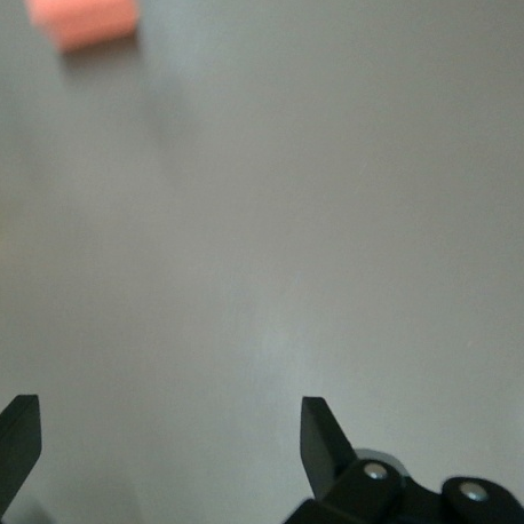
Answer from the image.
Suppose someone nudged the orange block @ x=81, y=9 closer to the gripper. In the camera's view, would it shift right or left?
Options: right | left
right
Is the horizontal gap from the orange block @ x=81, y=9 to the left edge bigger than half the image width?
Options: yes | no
no
